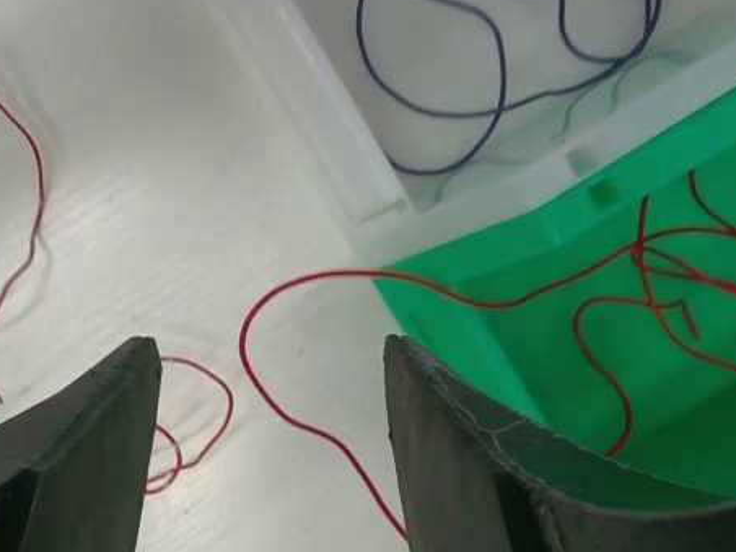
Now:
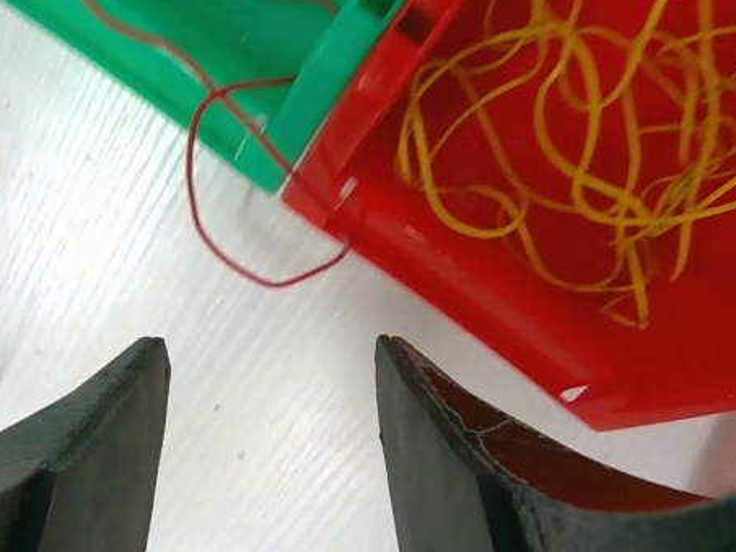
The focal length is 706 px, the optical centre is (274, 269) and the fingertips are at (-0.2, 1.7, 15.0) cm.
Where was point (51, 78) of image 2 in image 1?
[347, 343]
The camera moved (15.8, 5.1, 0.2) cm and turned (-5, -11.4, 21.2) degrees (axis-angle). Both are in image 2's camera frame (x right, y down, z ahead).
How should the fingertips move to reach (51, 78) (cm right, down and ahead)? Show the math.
Match in image 1: (347, 343)
Lens distortion: small
Corrected for the turn = (347, 343) rotated by (5, 11.4, -21.2) degrees = (502, 225)
Shift in x = 502 - 51 = 451 px
Pixels from centre = 502 - 274 = 228 px
Depth = (focal length * move right - pixels from centre * move ahead) / shift = (706 * 15.8 - 228 * 0.2) / 451 = (11154.8 - 45.6) / 451 = 11109.2 / 451 = 24.6 cm
Right of the camera = (x - centre x) * depth / focal length = (51 - 274) * 24.6 / 706 = -7.8 cm
Down from the camera = (y - centre y) * depth / focal length = (78 - 269) * 24.6 / 706 = -6.7 cm
From the fingertips = (right, down, depth) - fingertips = (-7.8, -6.7, 24.6) - (-0.2, 1.7, 15.0) = (-7.6, -8.4, 9.6) cm
Between the fingers? no
